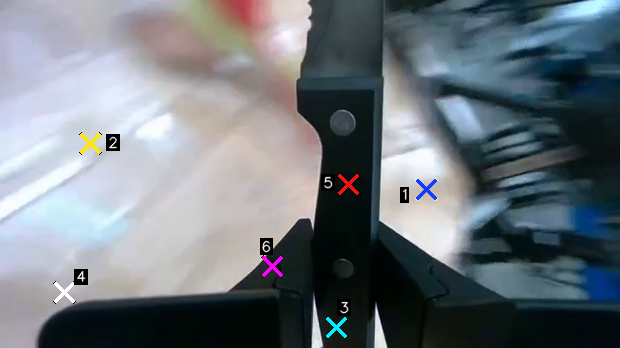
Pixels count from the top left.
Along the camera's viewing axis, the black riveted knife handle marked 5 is 8 cm out.
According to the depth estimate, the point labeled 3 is 9 cm from the camera.
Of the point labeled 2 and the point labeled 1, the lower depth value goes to the point labeled 2.
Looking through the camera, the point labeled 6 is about 7 cm away.
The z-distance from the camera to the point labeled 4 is 16 cm.
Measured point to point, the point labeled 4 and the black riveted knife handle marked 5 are 17 cm apart.
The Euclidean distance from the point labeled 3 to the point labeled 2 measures 19 cm.
